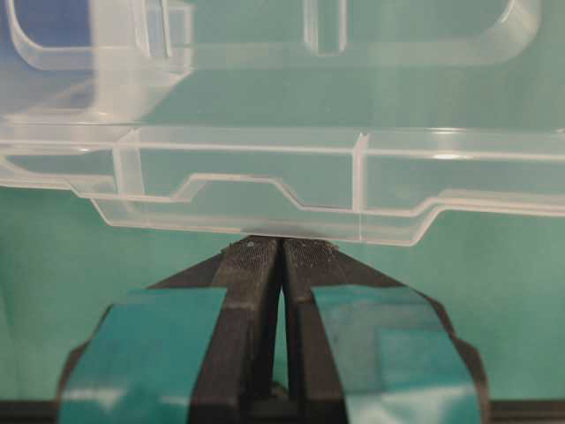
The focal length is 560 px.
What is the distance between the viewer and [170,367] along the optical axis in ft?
0.230

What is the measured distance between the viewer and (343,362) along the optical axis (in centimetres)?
7.2

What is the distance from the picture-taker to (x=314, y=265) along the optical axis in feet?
0.354

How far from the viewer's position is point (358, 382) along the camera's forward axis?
6.8cm

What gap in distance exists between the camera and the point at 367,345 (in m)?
0.075

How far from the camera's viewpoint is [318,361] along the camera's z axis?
73 millimetres

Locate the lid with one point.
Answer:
(265,176)
